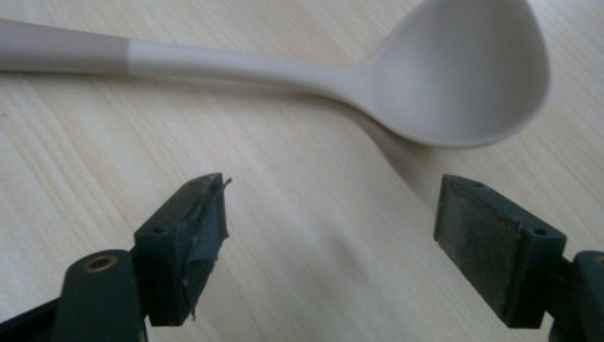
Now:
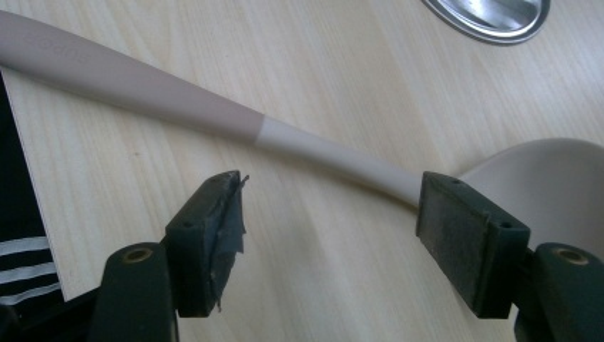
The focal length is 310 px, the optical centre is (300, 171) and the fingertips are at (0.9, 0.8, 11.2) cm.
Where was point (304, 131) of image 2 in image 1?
[182, 45]
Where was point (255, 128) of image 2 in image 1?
[122, 54]
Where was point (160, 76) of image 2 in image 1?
[10, 26]
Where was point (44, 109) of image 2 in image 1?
out of view
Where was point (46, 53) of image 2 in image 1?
out of view
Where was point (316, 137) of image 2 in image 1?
[199, 48]
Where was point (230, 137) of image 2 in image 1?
[102, 72]
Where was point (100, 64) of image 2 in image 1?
out of view
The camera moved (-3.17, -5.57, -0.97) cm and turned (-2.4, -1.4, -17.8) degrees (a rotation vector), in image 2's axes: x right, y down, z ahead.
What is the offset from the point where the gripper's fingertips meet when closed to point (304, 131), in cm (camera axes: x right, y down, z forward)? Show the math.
In image 1: (182, 45)
Lens distortion: small
Without the rotation = (182, 45) rotated by (2.4, 1.4, 17.8) degrees = (235, 1)
Disparity in y = 1 - 131 = -130 px
Pixels from centre = 1 - 171 = -170 px
Depth = (focal length · move down - pixels from centre · move ahead) / disparity = (310 · (-5.57) - (-170) · (-0.97)) / (-130) = (-1726.7 - 164.9) / (-130) = -1891.6 / (-130) = 14.6 cm
Right of the camera = (x - centre x) · depth / focal length = (304 - 300) · 14.6 / 310 = 0.2 cm
Down from the camera = (y - centre y) · depth / focal length = (131 - 171) · 14.6 / 310 = -1.9 cm
Offset = (right, down, depth) - fingertips = (0.2, -1.9, 14.6) - (0.9, 0.8, 11.2) = (-0.7, -2.7, 3.4) cm
Is that point where the fingertips would close? no
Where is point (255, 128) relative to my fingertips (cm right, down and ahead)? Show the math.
In image 1: (122, 54)
Lens distortion: small
Without the rotation = (122, 54) rotated by (2.4, 1.4, 17.8) degrees = (175, -8)
Disparity in y = -8 - 128 = -136 px
Pixels from centre = -8 - 171 = -179 px
Depth = (focal length · move down - pixels from centre · move ahead) / disparity = (310 · (-5.57) - (-179) · (-0.97)) / (-136) = (-1726.7 - 173.63) / (-136) = -1900.33 / (-136) = 14.0 cm
Right of the camera = (x - centre x) · depth / focal length = (255 - 300) · 14.0 / 310 = -2.0 cm
Down from the camera = (y - centre y) · depth / focal length = (128 - 171) · 14.0 / 310 = -1.9 cm
Offset = (right, down, depth) - fingertips = (-2.0, -1.9, 14.0) - (0.9, 0.8, 11.2) = (-2.9, -2.7, 2.8) cm
Is that point where the fingertips would close? no
